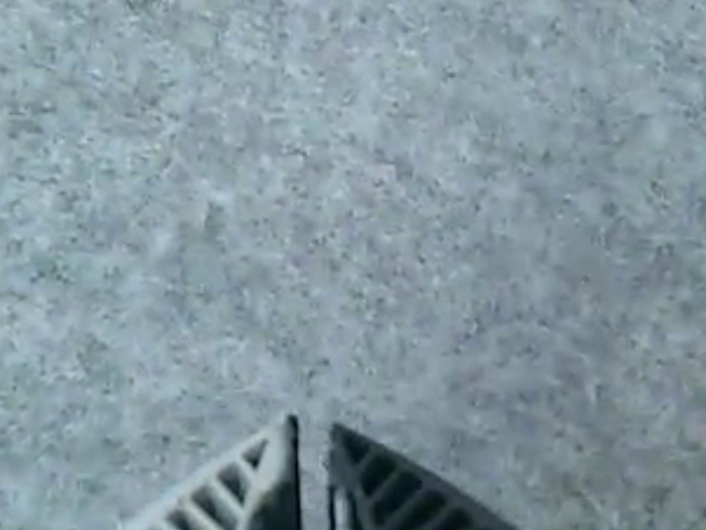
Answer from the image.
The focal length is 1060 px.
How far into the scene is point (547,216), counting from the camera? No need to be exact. Close to 10 in.
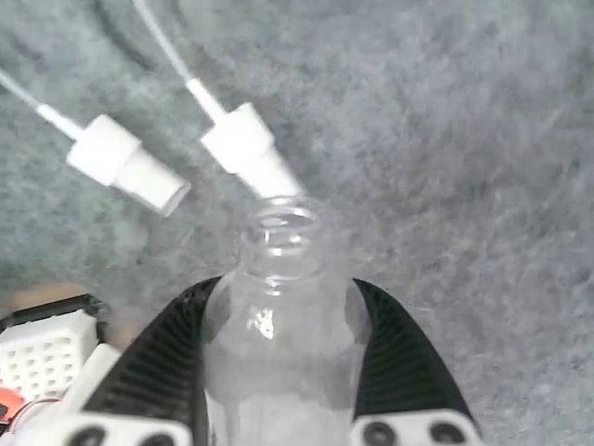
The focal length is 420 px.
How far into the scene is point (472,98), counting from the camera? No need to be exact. Close to 6 in.
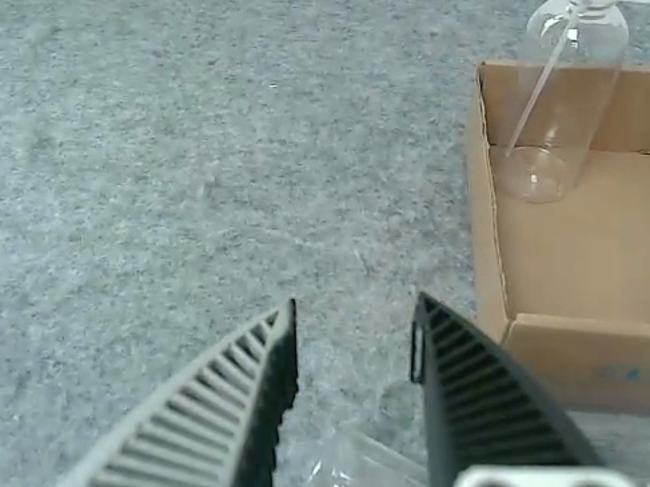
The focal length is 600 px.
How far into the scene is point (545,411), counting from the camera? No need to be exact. Close to 4 in.
